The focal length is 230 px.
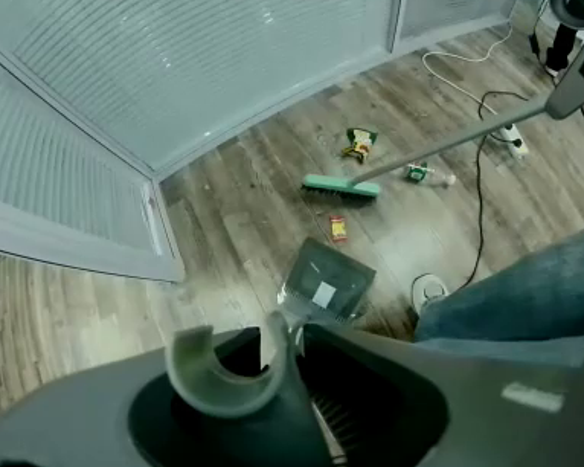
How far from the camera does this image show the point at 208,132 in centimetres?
85.0

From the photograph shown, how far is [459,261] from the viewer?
2.161 feet

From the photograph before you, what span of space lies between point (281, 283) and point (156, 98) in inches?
28.71

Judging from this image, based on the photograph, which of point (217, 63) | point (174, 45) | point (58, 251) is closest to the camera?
point (58, 251)

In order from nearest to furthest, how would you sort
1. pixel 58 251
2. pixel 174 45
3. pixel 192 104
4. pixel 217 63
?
1. pixel 58 251
2. pixel 174 45
3. pixel 217 63
4. pixel 192 104

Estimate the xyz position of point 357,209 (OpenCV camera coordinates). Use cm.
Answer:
(21.7, -7.7, 74.9)

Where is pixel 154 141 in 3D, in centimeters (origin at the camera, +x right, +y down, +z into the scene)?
(-51.5, -34.7, 74.1)

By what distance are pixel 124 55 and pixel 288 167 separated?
640mm

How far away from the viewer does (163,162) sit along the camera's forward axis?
2.803 ft

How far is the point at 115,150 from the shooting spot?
25.59 inches

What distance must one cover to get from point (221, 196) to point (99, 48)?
0.617 m

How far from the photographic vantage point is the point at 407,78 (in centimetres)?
86.4

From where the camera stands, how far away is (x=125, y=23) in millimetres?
360

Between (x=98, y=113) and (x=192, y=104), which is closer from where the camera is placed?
(x=98, y=113)

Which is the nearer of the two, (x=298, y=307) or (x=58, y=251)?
(x=58, y=251)

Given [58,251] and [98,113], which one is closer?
[58,251]

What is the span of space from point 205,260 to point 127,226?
0.937 ft

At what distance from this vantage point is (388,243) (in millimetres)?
708

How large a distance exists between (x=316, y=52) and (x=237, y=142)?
485 millimetres

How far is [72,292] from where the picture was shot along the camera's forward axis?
833mm

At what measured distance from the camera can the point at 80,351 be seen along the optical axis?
752 millimetres

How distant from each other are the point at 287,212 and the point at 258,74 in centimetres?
52.6

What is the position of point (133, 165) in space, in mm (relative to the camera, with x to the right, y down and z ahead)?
(-608, -258, 746)
